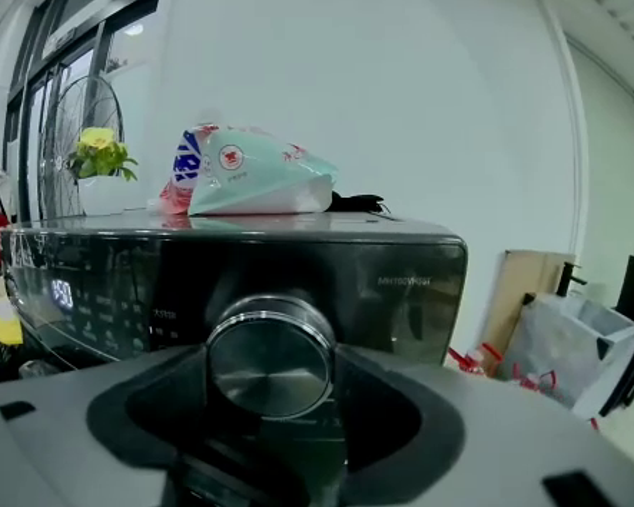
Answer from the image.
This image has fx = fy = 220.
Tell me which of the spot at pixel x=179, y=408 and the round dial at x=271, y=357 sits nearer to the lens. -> The spot at pixel x=179, y=408
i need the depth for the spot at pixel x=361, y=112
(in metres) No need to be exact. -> 0.76 metres
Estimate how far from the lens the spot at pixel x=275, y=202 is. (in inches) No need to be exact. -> 9 inches
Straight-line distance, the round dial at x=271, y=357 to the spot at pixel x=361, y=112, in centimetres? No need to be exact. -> 91 centimetres
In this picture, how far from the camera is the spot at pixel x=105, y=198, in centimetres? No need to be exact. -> 25 centimetres
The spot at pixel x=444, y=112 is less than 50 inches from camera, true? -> Yep
